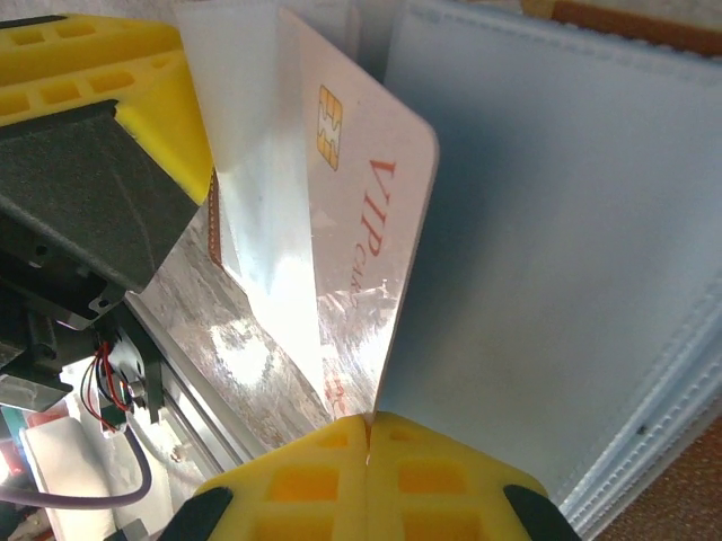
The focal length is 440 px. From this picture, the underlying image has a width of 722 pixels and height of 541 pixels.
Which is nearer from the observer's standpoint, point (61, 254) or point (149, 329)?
point (61, 254)

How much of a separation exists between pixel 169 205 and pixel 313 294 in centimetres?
5.1

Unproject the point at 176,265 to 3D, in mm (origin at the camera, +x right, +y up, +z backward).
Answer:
(-89, 3, -209)

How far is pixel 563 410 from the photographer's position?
0.084 metres

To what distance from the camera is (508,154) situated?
0.079m

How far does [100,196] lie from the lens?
107 mm

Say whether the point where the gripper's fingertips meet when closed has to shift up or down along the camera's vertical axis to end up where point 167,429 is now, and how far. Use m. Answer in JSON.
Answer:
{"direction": "down", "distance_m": 0.072}

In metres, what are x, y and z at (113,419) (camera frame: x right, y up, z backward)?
(-0.178, -0.106, -0.312)

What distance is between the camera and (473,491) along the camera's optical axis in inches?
2.45

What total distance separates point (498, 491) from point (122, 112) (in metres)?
0.108

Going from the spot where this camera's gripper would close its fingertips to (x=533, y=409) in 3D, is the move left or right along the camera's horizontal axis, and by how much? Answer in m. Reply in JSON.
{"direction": "right", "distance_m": 0.034}

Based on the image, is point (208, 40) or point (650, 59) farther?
point (208, 40)

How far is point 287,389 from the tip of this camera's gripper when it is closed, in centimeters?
7.6

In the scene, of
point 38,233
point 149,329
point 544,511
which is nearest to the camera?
point 544,511

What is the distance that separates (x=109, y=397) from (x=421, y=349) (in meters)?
0.286

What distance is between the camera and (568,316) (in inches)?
3.10

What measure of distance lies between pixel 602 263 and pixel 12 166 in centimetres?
11.5

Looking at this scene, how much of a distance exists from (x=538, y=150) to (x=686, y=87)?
21 mm

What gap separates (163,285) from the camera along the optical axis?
0.232 meters

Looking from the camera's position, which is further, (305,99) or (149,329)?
(149,329)

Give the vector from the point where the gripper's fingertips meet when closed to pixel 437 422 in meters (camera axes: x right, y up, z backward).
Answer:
(0.018, -0.002, -0.017)

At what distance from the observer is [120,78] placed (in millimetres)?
110

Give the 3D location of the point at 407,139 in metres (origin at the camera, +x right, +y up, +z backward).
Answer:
(0.007, 0.019, -0.064)

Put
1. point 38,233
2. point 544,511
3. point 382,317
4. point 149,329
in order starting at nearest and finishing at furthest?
1. point 544,511
2. point 382,317
3. point 38,233
4. point 149,329

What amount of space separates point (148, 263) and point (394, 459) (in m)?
0.093

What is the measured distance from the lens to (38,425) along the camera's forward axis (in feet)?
2.045

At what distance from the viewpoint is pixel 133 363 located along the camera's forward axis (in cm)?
28.8
